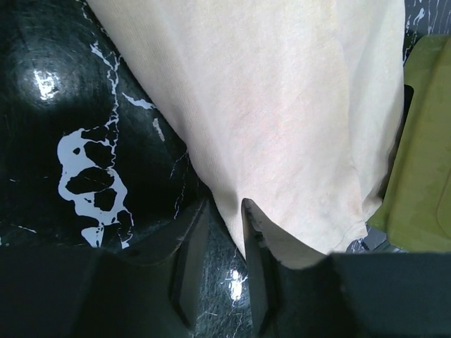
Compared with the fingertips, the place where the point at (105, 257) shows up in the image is lower.
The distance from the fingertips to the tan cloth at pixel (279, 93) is 0.073 m.
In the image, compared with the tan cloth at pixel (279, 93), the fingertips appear lower.
